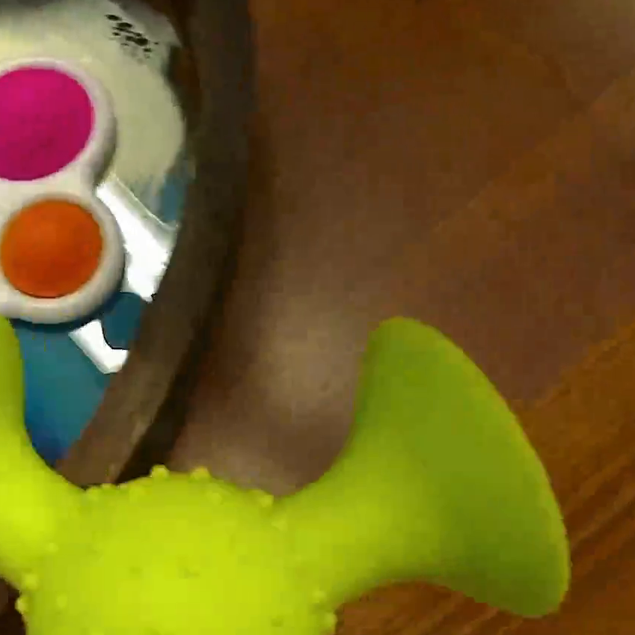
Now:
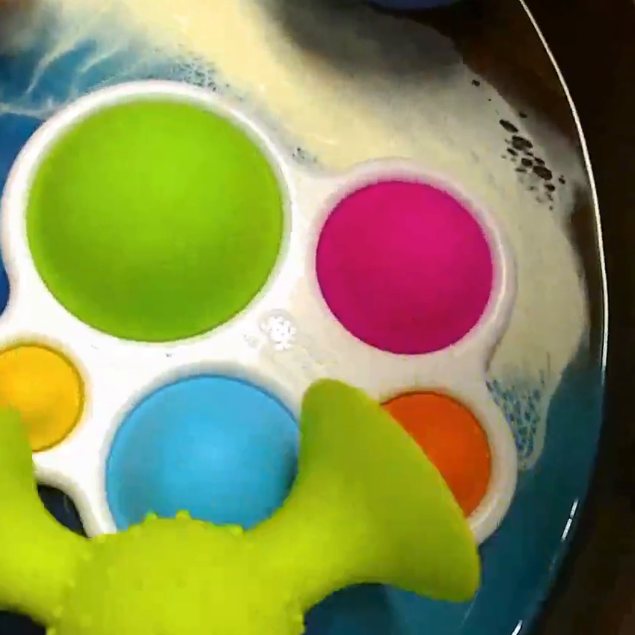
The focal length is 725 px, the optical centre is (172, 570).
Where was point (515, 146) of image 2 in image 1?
[119, 30]
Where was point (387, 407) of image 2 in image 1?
[21, 216]
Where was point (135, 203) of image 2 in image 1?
out of view
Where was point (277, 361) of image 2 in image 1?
out of view
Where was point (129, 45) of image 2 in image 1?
out of view
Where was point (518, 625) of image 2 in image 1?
hidden
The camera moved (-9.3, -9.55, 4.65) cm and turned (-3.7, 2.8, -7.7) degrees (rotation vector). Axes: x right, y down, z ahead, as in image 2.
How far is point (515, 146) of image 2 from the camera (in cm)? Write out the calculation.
Match in image 1: (119, 30)
Lens distortion: too large to triangulate
Estimated depth ≈ 17.6 cm
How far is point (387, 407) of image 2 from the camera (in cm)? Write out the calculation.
Match in image 1: (21, 216)
Lens distortion: too large to triangulate
Estimated depth ≈ 16.7 cm
